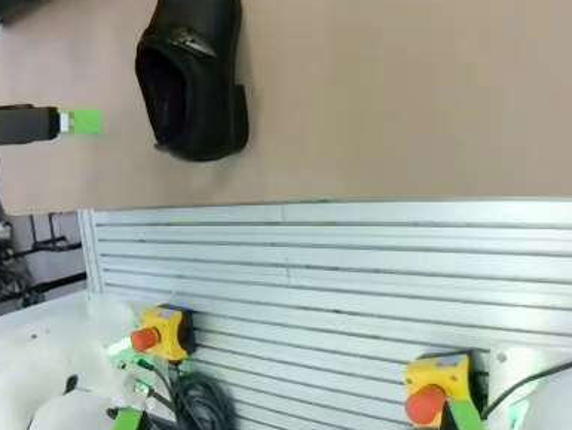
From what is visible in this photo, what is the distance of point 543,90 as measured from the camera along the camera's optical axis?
15.54 inches

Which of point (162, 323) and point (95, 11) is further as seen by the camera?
point (162, 323)

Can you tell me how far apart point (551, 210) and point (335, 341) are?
34.5 cm

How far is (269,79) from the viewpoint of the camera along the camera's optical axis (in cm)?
55.2

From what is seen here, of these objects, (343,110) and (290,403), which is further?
(290,403)

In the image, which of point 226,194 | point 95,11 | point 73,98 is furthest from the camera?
point 73,98

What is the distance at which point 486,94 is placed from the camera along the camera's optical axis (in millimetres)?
424

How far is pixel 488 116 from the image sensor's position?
42.6 centimetres

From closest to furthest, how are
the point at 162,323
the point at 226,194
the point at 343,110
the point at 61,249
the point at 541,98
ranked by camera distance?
the point at 541,98 → the point at 343,110 → the point at 226,194 → the point at 162,323 → the point at 61,249

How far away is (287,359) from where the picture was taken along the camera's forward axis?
0.786 m

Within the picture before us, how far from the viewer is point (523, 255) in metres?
0.554

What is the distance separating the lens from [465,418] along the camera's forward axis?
13.1 centimetres

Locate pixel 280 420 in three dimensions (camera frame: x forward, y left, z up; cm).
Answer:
(81.9, 1.0, -32.6)

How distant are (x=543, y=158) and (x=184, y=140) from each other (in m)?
0.334

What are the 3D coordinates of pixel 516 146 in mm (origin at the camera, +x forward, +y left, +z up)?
(416, -189, 59)

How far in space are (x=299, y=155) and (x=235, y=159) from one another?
0.283 feet

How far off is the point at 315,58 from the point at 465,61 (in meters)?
0.151

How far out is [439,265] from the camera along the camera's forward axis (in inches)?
24.42

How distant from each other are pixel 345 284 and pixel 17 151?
0.646 metres

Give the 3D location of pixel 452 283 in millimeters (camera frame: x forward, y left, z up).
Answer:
(612, -196, -78)

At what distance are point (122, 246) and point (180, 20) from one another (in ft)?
1.839

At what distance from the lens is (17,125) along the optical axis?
41.3 centimetres

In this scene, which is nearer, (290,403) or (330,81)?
(330,81)
